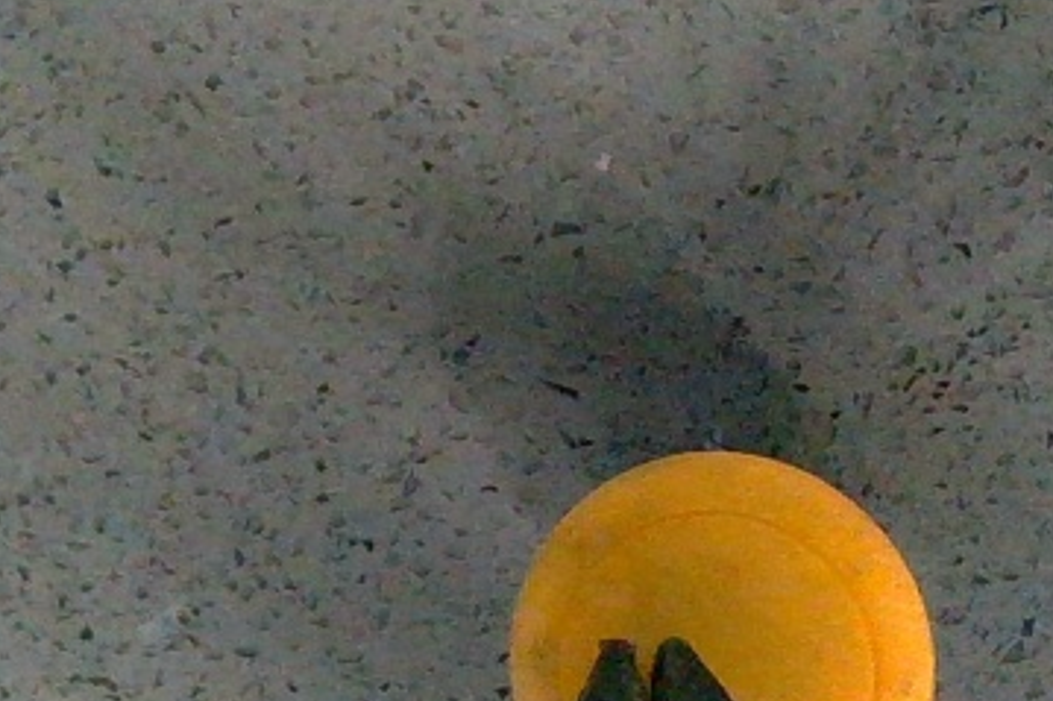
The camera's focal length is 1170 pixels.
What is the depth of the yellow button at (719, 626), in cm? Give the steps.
Actual span ≈ 3.7 cm
Edges: (530, 579), (934, 679)
Apparent span = sqrt((934 - 530)^2 + (679 - 579)^2) = 416 px
Depth = focal length * actual span / apparent span = 1170 * 3.7 / 416 = 10.4 cm
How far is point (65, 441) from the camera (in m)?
0.181
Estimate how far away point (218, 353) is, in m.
0.177
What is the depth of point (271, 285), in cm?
17.5
